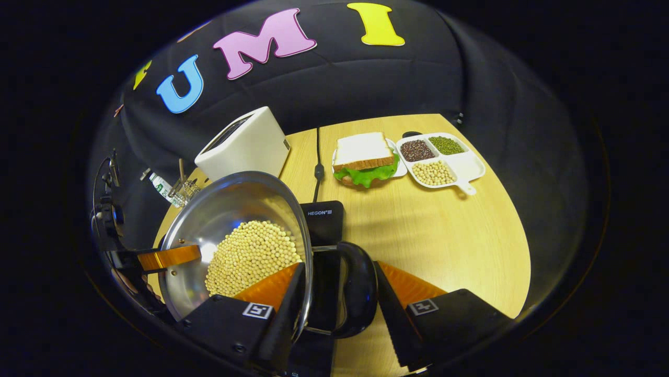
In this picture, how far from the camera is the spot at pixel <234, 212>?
8.8 inches.
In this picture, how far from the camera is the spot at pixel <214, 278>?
6.8 inches.
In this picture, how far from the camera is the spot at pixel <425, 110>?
21.5 inches.
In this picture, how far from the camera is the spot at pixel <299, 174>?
14.1 inches.
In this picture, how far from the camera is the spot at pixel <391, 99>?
20.4 inches.
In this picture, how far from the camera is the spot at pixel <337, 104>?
21.4 inches.
